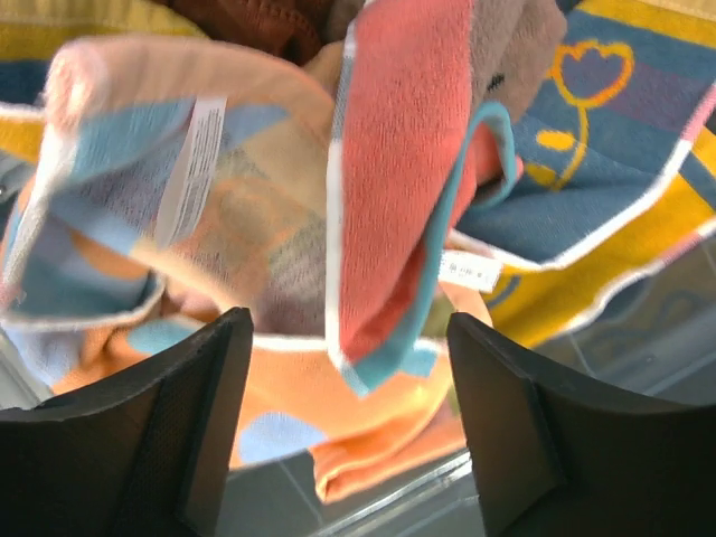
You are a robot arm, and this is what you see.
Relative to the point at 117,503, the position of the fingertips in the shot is higher.
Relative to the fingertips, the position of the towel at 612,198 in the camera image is higher.
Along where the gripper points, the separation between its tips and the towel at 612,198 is 103 mm.
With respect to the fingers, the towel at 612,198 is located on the right.
